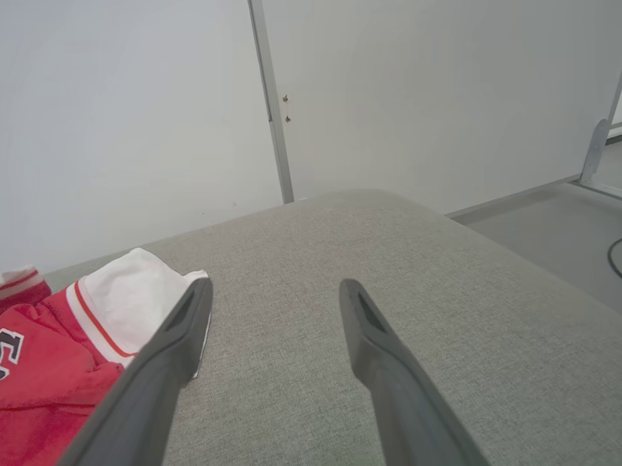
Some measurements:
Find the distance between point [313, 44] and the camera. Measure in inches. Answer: 22.2
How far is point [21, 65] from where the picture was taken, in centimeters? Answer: 37.6
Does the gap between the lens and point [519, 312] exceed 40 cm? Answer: no
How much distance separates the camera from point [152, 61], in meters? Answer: 0.442
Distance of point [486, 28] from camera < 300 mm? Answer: no
